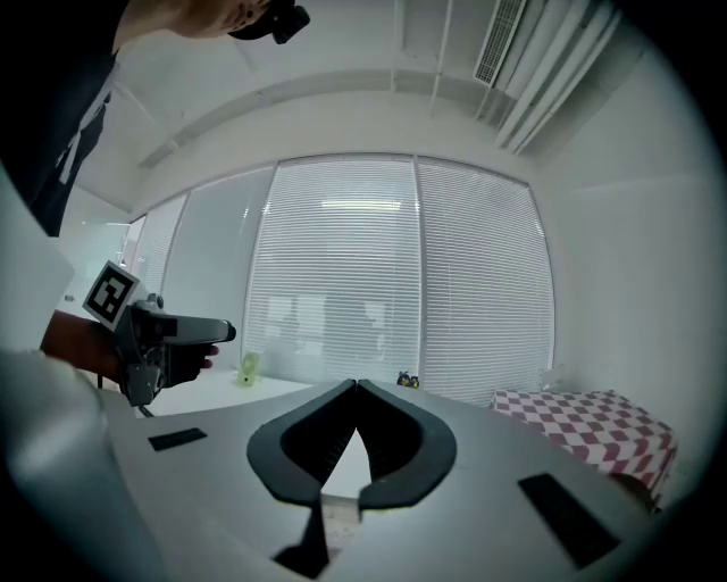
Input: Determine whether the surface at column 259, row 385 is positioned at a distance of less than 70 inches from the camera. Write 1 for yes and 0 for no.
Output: 1
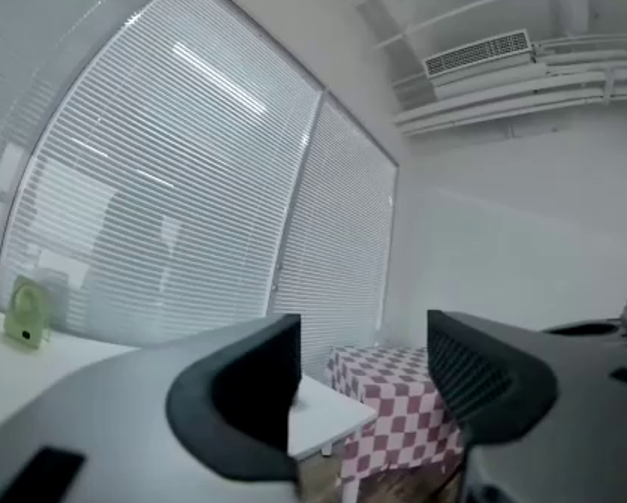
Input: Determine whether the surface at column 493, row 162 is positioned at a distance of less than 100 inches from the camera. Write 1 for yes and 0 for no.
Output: 1
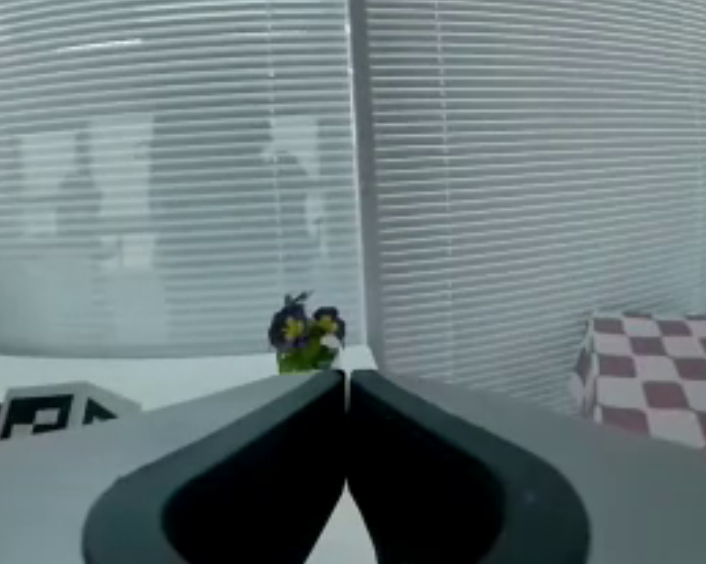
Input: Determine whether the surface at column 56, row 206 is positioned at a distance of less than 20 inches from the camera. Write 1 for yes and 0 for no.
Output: 0
